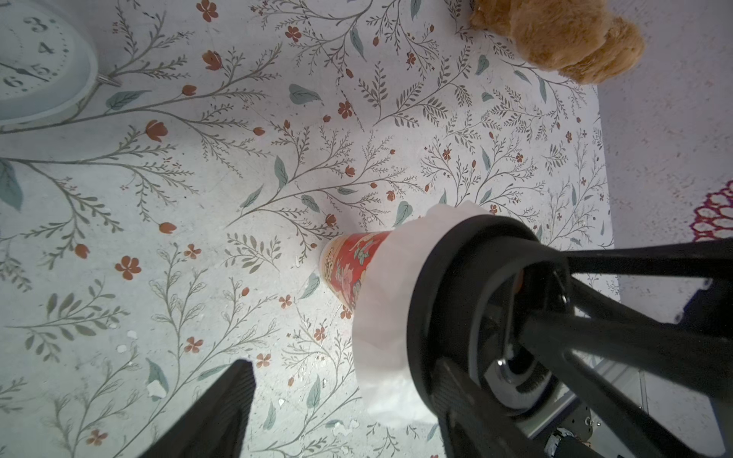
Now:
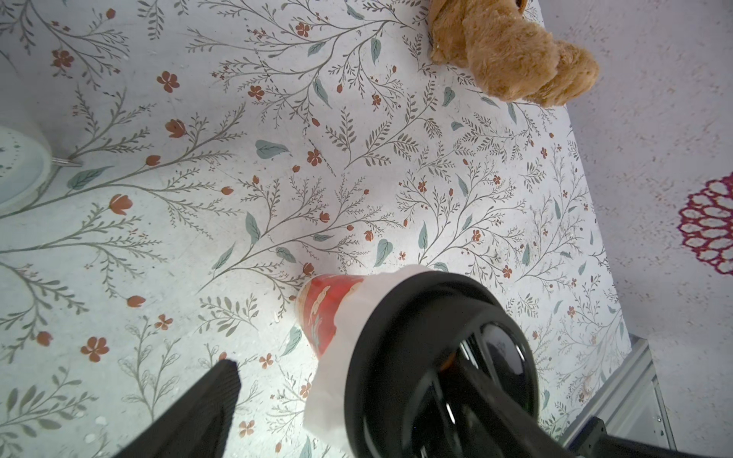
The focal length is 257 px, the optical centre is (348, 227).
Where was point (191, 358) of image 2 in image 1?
[216, 289]
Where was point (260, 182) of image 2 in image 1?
[291, 127]
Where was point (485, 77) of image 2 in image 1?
[528, 41]
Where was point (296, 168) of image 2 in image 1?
[326, 118]
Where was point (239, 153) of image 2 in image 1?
[272, 94]
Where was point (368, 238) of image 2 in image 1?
[390, 198]
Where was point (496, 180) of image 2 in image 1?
[519, 158]
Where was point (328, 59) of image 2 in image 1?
[367, 8]
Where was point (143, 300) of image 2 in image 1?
[174, 228]
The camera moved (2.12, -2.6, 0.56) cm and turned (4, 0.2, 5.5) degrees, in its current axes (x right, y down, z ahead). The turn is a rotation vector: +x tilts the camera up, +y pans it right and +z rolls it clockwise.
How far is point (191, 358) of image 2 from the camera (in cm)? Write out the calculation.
Same point in image 1: (216, 289)
Lens distortion: small, but non-square pixels can throw off triangulation
Depth by eye ≈ 21.6 cm
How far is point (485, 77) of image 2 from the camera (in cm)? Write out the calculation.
Same point in image 1: (528, 41)
Lens distortion: small, but non-square pixels can throw off triangulation
Depth by eye ≈ 27.1 cm
